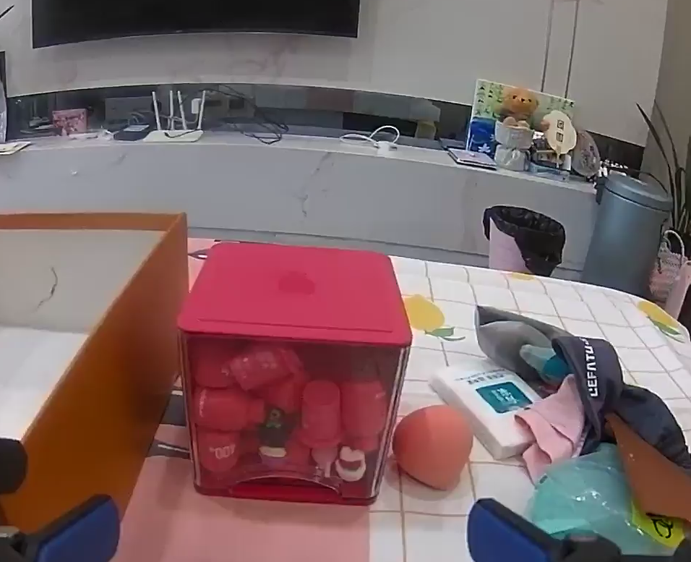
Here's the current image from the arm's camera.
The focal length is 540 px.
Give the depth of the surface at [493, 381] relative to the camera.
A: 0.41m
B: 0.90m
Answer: A
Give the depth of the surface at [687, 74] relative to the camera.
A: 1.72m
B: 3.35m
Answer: A
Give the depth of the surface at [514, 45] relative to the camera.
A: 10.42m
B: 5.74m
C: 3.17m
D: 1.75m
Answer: D
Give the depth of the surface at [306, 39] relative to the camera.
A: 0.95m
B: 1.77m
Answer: B
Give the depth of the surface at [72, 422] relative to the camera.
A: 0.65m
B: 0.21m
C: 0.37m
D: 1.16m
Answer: B
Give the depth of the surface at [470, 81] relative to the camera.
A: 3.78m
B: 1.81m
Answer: B
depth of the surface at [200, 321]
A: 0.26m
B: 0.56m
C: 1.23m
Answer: A
